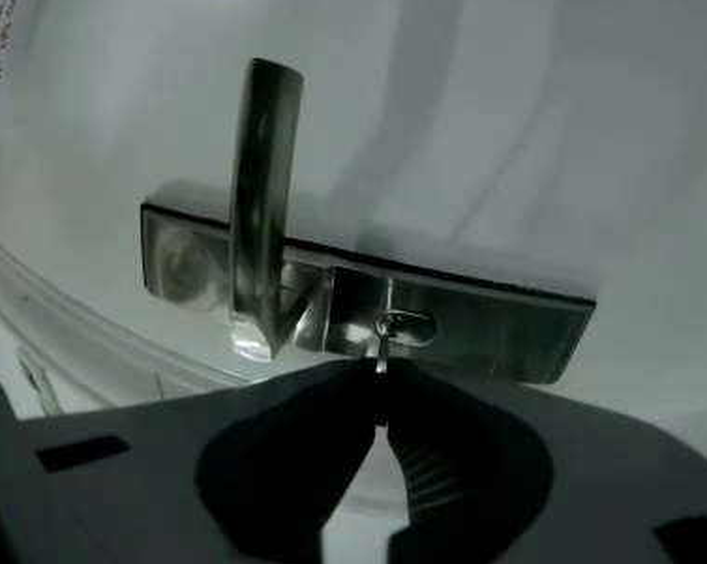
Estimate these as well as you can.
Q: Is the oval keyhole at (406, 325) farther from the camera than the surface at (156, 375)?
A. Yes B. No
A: B
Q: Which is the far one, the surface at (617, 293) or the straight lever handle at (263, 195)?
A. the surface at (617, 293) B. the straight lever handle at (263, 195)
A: A
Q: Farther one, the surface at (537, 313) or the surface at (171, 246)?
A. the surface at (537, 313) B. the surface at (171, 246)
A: B
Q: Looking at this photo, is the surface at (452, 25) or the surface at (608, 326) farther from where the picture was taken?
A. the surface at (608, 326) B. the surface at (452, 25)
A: A
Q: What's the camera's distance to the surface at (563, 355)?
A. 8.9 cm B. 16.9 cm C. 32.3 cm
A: B
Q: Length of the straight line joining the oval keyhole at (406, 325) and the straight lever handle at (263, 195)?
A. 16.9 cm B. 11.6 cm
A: B
